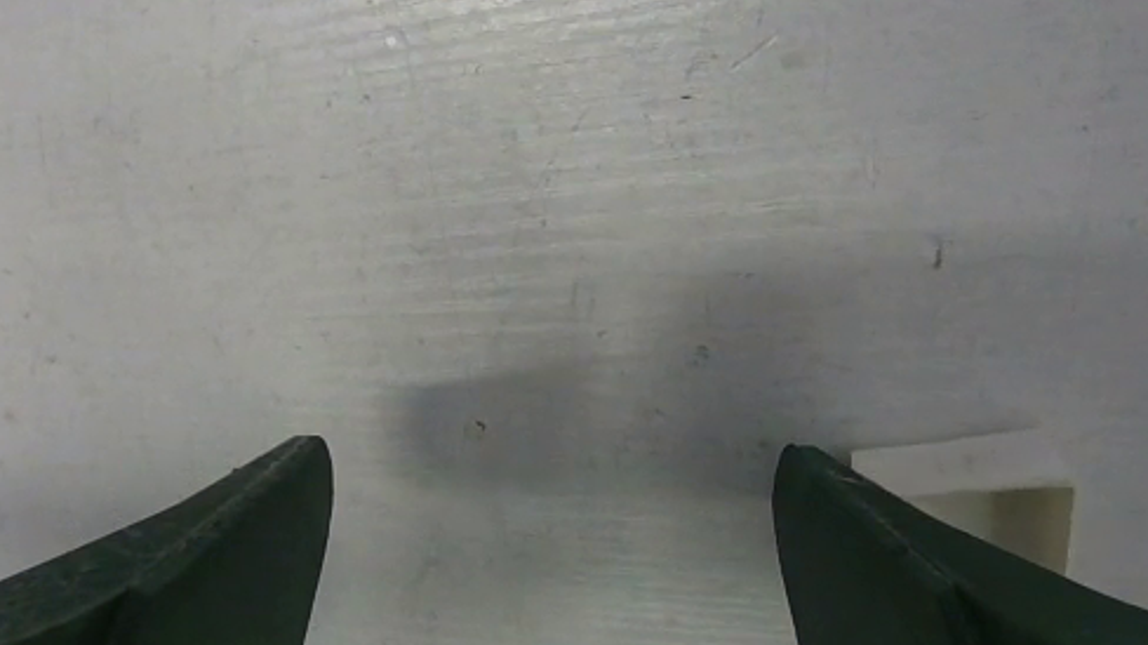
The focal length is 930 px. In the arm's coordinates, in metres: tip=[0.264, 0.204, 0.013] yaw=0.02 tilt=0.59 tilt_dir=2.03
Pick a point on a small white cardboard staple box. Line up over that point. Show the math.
Small white cardboard staple box: at (1000, 486)
Spot straight below the gripper: (569, 435)
Error right in the picture ≈ 0.068 m
Error up in the picture ≈ 0.001 m
Picture right, in the arm's axes = (cos(yaw), sin(yaw)) = (cos(0.02), sin(0.02)) = (1.000, 0.020)
Picture up, in the arm's axes = (-sin(yaw), cos(yaw)) = (-0.020, 1.000)
Move = error right * picture right + error up * picture up = 0.068 * (1.000, 0.020) + 0.001 * (-0.020, 1.000) = (0.068, 0.002) m
New position = tip + move = (0.264, 0.204) + (0.068, 0.002) = (0.332, 0.206) m
Length of the move = sqrt(0.068^2 + 0.002^2) = 0.068 m
Lined up before moving (within 0.02 m)? 0.068 >= 0.02, so no
